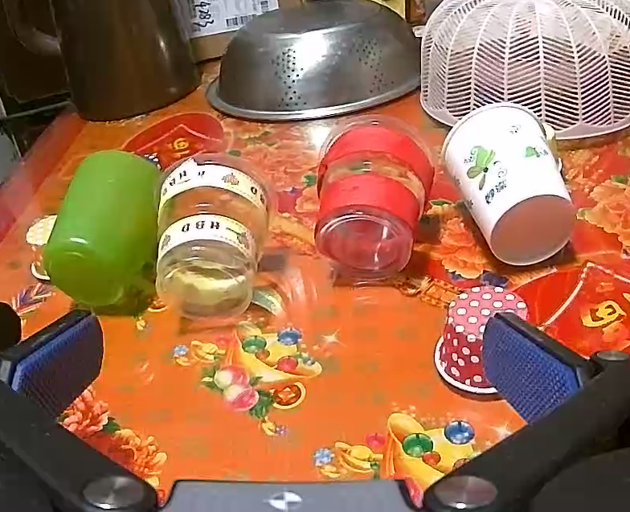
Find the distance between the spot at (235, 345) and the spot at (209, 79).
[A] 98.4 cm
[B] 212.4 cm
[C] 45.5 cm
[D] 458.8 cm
[C] 45.5 cm

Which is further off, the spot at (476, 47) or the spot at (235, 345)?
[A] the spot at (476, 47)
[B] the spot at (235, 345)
[A] the spot at (476, 47)

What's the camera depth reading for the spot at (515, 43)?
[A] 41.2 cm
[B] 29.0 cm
[A] 41.2 cm

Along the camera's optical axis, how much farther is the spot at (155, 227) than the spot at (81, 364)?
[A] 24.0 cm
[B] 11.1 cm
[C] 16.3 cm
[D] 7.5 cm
[A] 24.0 cm

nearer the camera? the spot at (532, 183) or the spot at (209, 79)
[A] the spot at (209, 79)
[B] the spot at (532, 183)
[B] the spot at (532, 183)

